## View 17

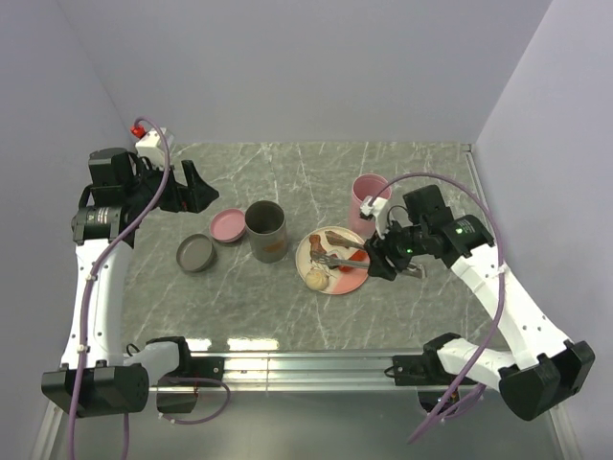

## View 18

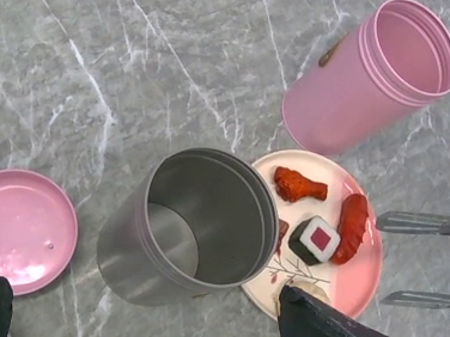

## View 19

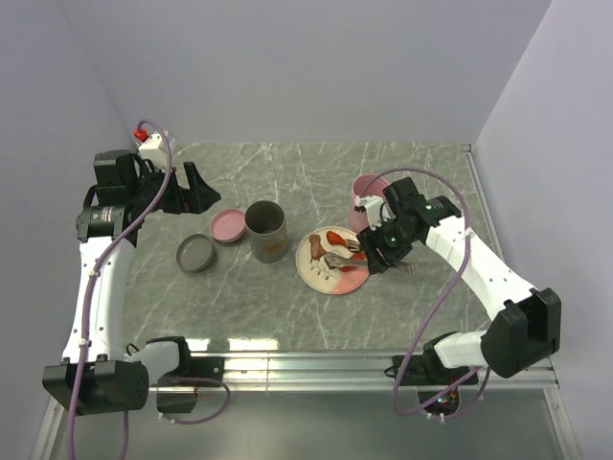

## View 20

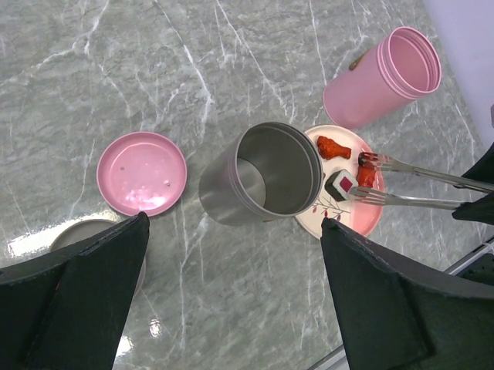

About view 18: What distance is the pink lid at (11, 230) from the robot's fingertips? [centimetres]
Approximately 30.8 centimetres.

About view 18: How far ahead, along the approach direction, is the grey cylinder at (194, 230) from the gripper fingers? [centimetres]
Approx. 23.0 centimetres.

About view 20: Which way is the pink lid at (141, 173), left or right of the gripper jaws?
Left, that's it.

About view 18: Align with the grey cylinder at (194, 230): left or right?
Right, no doubt.

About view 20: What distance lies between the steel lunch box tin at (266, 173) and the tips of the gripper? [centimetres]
The steel lunch box tin at (266, 173) is 30.9 centimetres away.

